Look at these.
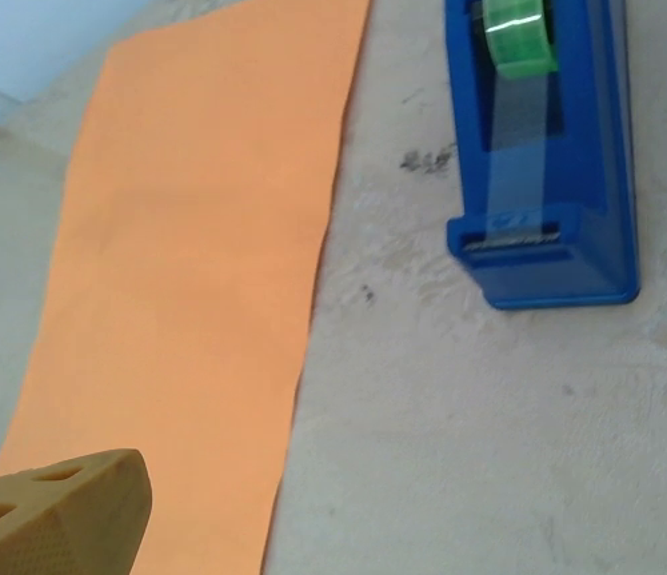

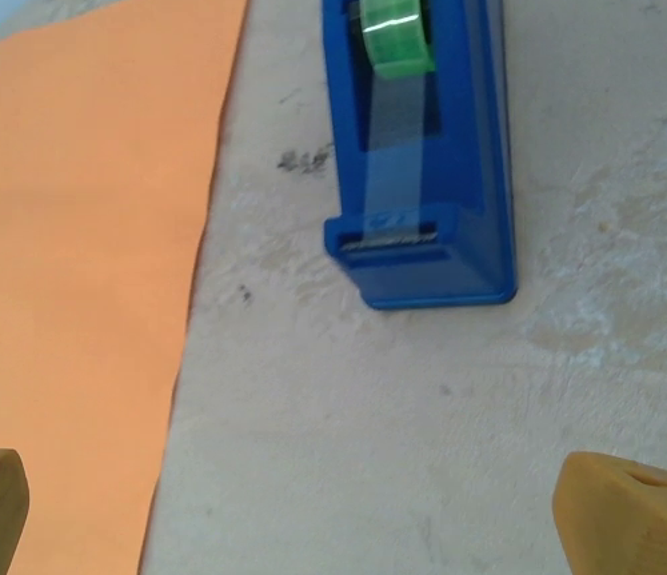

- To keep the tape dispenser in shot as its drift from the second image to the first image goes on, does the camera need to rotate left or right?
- right
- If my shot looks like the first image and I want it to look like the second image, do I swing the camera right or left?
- right
